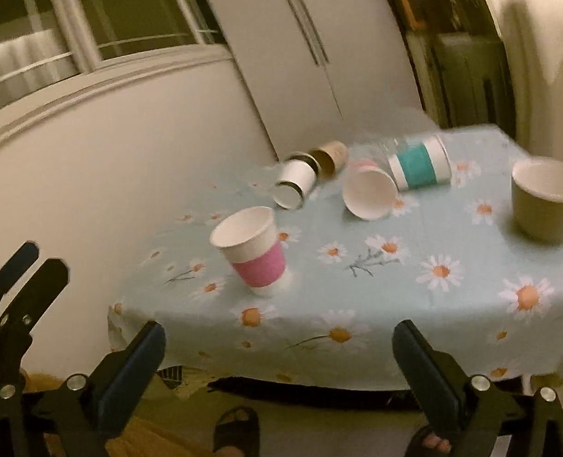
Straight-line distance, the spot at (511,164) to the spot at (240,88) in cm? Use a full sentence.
The spot at (240,88) lies at a distance from the spot at (511,164) of about 162.7 cm.
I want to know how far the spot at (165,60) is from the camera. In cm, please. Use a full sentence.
The distance between the lens and the spot at (165,60) is 104.3 cm.
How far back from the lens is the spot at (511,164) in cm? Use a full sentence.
From where the picture was taken, the spot at (511,164) is about 36.1 cm away.
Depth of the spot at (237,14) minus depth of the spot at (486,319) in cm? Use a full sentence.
Subtracting the depth of the spot at (486,319) from that of the spot at (237,14) gives 115.6 cm.
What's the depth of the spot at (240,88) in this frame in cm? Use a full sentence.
From the lens, the spot at (240,88) is about 163.0 cm away.
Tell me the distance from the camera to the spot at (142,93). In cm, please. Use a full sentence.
From where the picture was taken, the spot at (142,93) is about 94.5 cm away.
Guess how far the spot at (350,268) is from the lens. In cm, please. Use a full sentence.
Looking through the camera, the spot at (350,268) is about 32.4 cm away.
